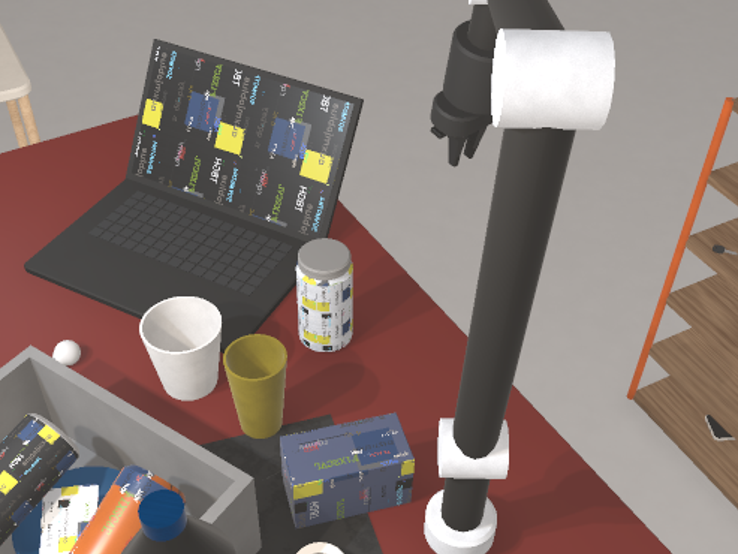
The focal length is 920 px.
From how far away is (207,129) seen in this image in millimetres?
1311

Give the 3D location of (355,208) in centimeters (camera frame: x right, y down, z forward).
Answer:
(-4.0, -20.3, 274.5)

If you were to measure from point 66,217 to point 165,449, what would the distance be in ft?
1.792

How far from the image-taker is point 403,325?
1.171m

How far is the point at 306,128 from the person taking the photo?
49.34 inches

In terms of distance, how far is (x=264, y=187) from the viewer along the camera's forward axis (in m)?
1.286

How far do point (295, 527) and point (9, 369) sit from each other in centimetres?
33.7

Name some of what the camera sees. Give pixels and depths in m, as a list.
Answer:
- can (11,481): 0.853 m
- card (63,523): 0.888 m
- jar (105,544): 0.810 m

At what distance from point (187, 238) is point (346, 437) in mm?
457

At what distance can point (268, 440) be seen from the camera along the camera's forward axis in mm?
1029

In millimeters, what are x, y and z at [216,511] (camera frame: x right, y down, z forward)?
(-138, 211, 821)

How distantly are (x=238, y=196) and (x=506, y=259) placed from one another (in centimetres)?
74.2

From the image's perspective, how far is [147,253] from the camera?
4.081 ft

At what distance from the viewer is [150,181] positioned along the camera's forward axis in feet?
4.449

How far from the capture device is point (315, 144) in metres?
1.251
